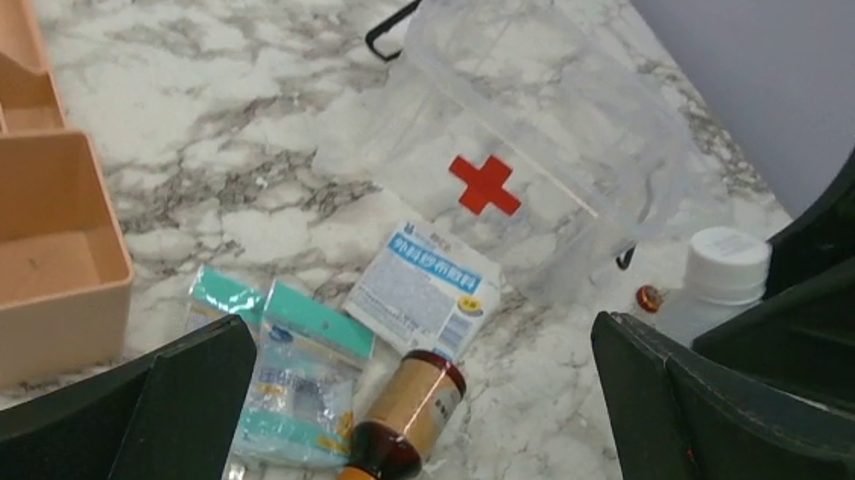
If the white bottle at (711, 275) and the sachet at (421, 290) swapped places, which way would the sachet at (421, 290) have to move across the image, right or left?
Right.
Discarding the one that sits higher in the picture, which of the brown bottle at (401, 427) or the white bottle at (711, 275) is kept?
The brown bottle.
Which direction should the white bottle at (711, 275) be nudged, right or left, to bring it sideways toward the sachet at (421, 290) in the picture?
Left.
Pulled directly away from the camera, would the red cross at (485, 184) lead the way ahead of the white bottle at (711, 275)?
Yes.
